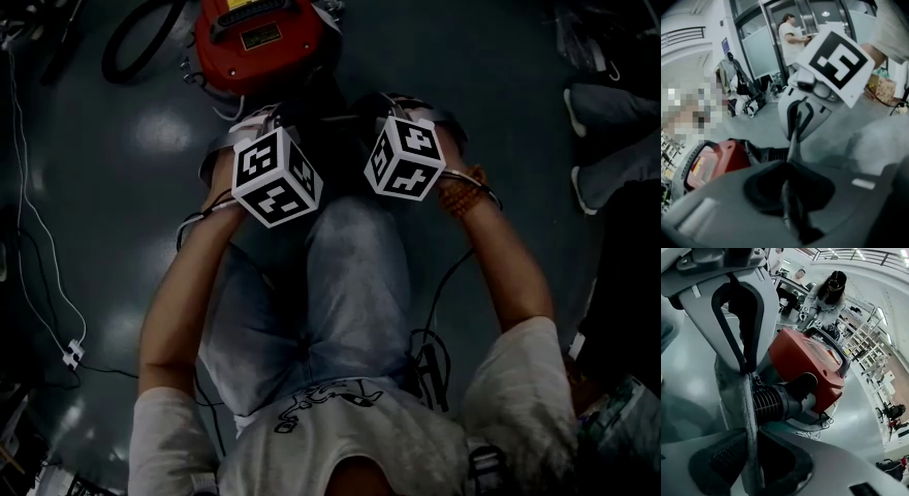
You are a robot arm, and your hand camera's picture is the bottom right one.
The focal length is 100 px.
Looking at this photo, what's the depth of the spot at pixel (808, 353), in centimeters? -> Roughly 19 centimeters.
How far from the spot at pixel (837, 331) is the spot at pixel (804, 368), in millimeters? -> I'd say 2776 millimeters.
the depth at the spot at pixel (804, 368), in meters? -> Somewhere near 0.18 meters.
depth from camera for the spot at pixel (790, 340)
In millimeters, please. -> 199 millimeters, roughly.
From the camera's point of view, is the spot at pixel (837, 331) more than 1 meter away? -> yep
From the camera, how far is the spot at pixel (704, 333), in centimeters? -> It's about 7 centimeters away.
